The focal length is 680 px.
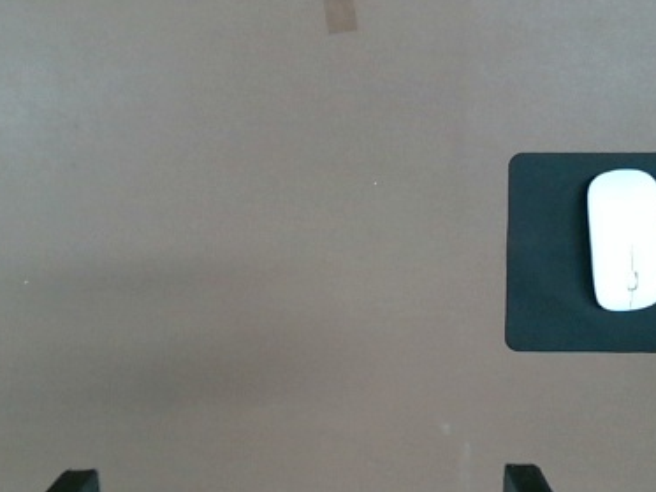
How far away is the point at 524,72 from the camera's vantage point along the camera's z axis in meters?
0.526

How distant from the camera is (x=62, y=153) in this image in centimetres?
56.8

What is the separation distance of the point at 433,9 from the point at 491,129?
104mm

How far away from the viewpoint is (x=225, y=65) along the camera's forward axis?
0.545 metres

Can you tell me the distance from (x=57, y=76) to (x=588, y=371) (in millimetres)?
499

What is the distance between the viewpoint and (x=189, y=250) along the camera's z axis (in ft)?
1.873

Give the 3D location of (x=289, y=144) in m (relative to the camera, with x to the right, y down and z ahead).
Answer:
(-0.031, -0.082, 0.550)

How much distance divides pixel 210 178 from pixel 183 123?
4.9cm

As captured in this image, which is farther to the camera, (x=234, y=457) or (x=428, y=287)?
(x=234, y=457)

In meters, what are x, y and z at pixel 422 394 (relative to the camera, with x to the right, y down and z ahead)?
(0.080, 0.124, 0.572)

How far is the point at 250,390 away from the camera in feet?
1.918

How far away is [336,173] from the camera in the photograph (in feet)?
1.807

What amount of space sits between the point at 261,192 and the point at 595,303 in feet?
0.940

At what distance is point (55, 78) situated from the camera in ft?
1.834

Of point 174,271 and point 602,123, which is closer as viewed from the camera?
point 602,123

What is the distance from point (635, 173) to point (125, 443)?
48.1 cm

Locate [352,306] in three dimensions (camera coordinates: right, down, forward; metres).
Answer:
(0.021, 0.050, 0.566)

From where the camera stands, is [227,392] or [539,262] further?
[227,392]

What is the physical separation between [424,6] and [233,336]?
31.1 cm

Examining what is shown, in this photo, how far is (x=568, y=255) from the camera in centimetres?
54.5

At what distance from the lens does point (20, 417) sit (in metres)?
0.607
